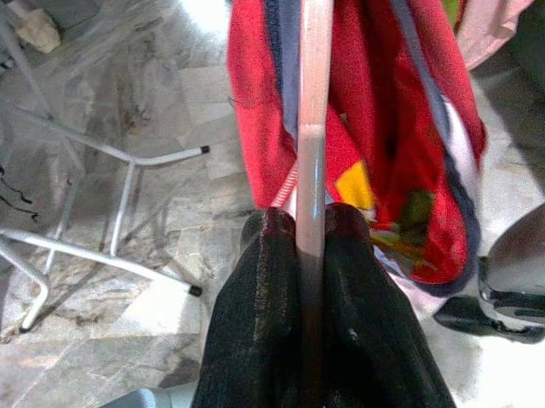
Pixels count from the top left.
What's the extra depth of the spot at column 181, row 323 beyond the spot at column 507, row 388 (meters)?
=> 0.246 m more distance.
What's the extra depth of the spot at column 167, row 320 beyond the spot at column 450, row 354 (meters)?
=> 0.219 m more distance.
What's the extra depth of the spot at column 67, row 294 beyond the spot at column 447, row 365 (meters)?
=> 0.368 m more distance.
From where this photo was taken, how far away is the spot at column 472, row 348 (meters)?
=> The camera is 0.662 m from the spot at column 472, row 348.
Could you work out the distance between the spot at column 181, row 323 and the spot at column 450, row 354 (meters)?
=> I'd say 0.608 m.
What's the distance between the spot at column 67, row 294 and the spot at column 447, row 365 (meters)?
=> That's roughly 1.013 m.
